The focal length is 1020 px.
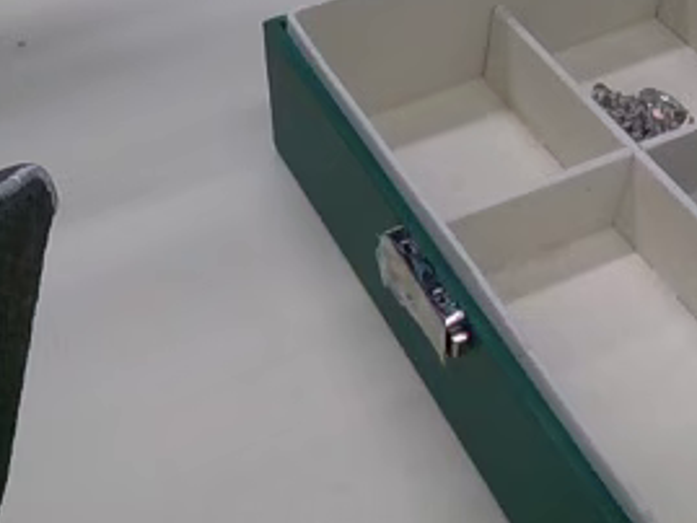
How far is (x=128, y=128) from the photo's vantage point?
14.49 inches

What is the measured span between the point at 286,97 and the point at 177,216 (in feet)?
0.18

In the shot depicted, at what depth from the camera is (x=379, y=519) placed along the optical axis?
27.5cm

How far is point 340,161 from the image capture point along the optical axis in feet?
0.98

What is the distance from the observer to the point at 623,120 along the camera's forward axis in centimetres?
35.2

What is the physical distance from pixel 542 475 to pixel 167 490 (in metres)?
0.10

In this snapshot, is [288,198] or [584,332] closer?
[584,332]

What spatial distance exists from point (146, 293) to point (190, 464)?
0.199 ft

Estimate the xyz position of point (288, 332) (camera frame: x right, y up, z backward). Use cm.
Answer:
(-1.8, -2.1, -31.0)

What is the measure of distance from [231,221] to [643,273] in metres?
0.13

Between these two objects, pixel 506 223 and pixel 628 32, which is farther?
pixel 628 32

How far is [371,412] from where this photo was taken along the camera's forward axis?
0.29 meters

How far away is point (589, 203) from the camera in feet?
1.03

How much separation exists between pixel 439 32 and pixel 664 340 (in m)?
0.13

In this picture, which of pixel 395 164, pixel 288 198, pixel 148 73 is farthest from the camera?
pixel 148 73

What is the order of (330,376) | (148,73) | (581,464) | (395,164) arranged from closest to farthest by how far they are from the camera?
(581,464)
(395,164)
(330,376)
(148,73)

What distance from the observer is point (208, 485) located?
0.921 ft

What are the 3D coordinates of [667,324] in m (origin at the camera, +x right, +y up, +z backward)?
(0.094, -0.018, -0.306)

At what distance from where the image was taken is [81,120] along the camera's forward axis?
1.217 ft

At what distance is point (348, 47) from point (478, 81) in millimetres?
64

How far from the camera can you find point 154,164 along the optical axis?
35.5 cm

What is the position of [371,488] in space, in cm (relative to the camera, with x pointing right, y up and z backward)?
(0.6, -5.9, -28.0)

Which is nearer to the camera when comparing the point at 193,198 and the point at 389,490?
the point at 389,490
